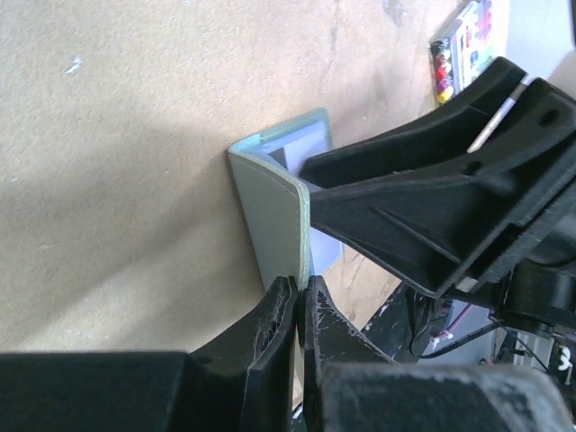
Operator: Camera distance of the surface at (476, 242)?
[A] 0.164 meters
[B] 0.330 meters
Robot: A
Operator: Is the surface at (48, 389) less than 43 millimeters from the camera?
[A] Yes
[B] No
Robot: A
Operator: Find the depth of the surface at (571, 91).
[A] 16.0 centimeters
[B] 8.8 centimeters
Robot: A
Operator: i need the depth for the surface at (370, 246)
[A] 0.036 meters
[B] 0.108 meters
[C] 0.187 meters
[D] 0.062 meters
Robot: C
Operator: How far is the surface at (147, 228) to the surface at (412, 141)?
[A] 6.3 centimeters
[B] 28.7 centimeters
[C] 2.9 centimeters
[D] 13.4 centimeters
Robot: D
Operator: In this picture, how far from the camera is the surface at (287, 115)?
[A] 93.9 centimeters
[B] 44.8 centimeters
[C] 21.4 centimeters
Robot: C
